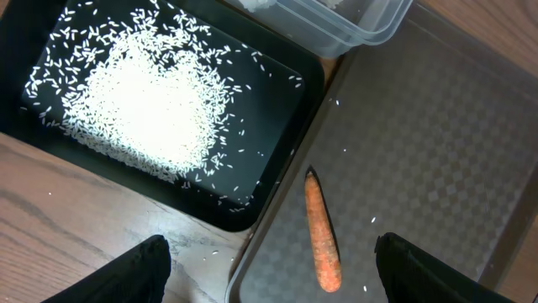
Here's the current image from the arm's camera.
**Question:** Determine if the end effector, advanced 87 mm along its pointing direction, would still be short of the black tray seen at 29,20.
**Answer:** Yes

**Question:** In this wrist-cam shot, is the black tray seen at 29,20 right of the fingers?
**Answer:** No

